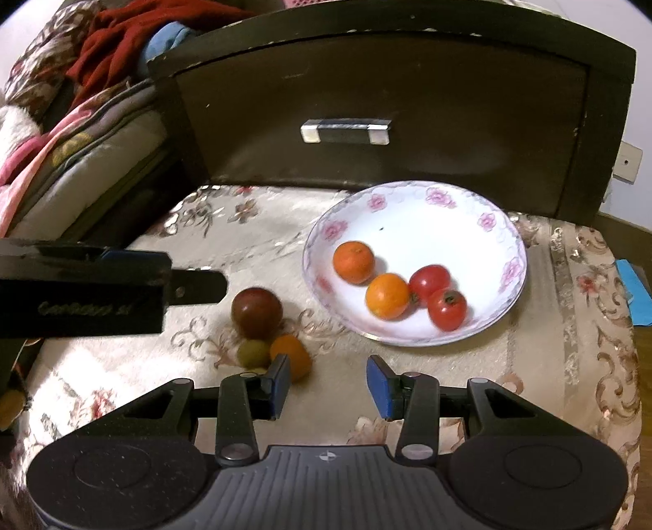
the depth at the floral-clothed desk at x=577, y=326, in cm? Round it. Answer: 18
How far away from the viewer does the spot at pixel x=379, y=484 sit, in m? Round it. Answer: 0.04
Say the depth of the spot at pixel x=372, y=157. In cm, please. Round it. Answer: 31
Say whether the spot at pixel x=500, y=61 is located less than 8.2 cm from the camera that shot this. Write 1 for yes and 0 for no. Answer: 0
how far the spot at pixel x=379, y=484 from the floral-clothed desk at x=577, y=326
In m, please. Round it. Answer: 0.24
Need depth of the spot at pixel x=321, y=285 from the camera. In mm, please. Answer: 238
